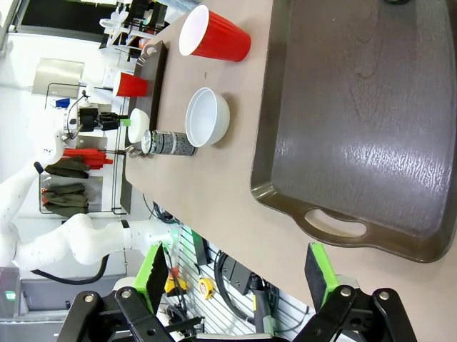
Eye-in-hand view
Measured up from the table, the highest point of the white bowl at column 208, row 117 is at 50mm.
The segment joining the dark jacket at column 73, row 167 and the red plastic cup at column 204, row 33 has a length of 3744mm.
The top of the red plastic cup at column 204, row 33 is 108mm above the table.
